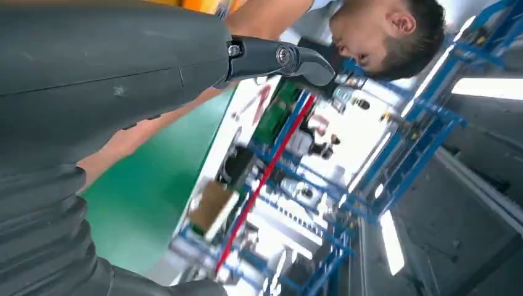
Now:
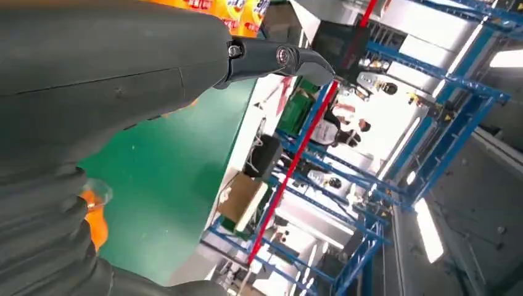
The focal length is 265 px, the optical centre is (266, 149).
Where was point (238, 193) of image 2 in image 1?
[209, 201]
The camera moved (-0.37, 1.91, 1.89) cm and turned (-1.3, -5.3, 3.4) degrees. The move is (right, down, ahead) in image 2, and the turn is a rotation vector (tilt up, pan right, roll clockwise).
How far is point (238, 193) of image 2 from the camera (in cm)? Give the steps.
In image 1: (209, 201)
Lens distortion: small
Corrected for the turn = (209, 201) rotated by (1.3, 5.3, -3.4) degrees = (237, 197)
Disparity in y = 197 − 193 = 4 px, too small to triangulate
Depth ≈ 117.2 cm
